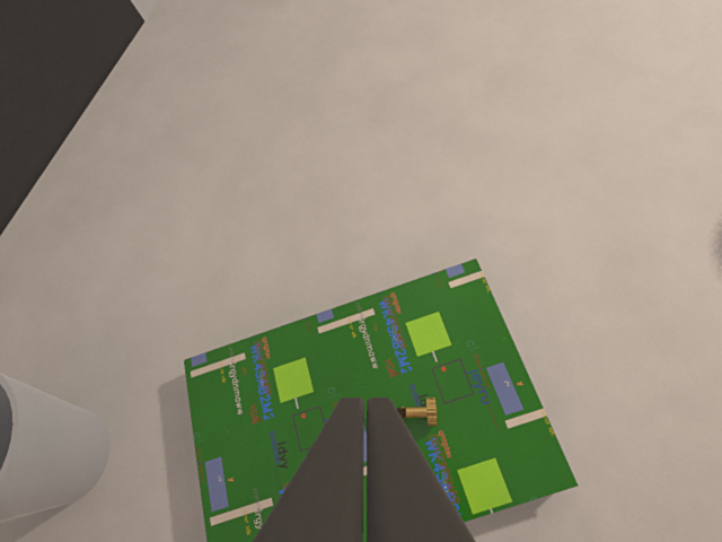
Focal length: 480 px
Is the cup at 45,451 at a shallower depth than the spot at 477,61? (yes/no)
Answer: yes
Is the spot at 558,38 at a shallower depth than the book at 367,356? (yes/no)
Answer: no
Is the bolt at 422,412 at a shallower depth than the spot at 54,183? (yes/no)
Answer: yes
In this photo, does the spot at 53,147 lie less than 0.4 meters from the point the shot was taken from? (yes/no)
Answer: no
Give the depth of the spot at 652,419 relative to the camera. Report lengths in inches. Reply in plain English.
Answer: From the lens, the spot at 652,419 is about 9.8 inches away.
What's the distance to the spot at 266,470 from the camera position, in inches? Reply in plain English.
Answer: Seen from the camera, the spot at 266,470 lies at a depth of 10.1 inches.
